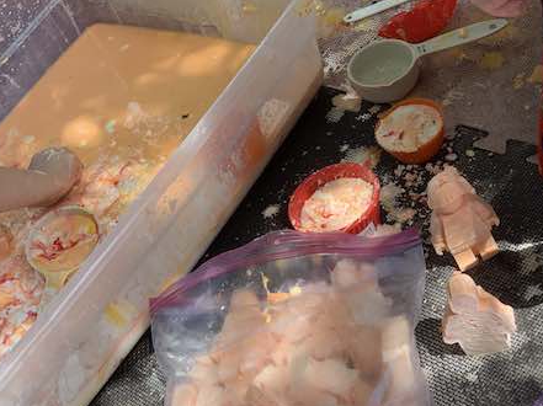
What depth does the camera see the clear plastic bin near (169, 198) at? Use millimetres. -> approx. 1130 mm
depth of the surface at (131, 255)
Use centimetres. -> approx. 112 cm
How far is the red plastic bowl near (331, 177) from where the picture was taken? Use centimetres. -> approx. 117 cm
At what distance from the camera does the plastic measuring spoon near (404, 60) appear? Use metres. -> approx. 1.25 m
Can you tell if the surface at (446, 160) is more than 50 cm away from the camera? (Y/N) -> Y
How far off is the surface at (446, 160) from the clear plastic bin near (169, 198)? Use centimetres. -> approx. 26 cm
